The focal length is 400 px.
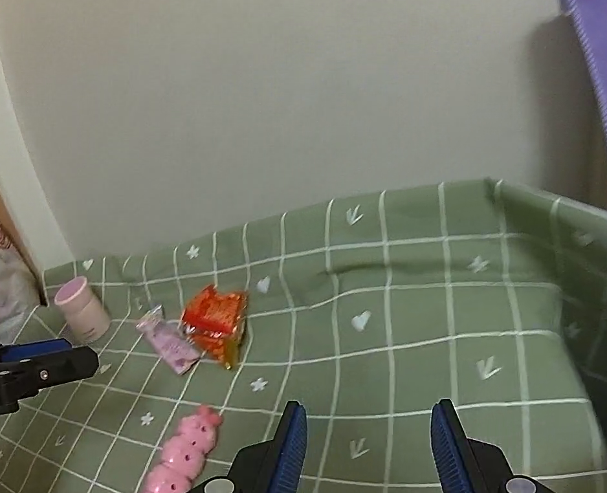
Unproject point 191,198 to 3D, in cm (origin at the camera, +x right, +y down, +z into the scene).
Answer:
(-11.4, -5.1, 39.8)

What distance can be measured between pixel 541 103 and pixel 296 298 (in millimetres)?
260

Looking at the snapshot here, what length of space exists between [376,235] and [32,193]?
447mm

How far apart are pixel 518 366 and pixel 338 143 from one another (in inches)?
8.74

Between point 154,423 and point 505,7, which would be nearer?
point 505,7

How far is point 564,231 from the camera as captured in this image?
0.228 metres

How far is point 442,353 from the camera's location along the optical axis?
0.247 m

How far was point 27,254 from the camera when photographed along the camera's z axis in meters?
0.446

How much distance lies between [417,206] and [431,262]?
0.045 m

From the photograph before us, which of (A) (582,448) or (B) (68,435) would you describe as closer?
(A) (582,448)

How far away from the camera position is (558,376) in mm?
205

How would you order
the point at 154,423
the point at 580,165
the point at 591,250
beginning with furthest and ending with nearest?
the point at 154,423 → the point at 580,165 → the point at 591,250

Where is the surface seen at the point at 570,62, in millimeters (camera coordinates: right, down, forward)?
(191, -152, 232)

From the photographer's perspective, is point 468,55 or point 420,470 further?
point 468,55

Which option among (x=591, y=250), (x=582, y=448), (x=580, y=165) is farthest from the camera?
(x=580, y=165)

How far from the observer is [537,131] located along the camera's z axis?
0.268m

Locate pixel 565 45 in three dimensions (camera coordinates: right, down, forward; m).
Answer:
(0.184, -0.163, 0.226)

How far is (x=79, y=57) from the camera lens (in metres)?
0.344

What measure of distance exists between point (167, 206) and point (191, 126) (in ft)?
0.314

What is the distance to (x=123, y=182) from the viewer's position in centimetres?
41.3

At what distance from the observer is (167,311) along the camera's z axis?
1.405 feet

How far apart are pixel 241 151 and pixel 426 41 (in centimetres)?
18.4

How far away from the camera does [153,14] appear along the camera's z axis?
1.002 feet
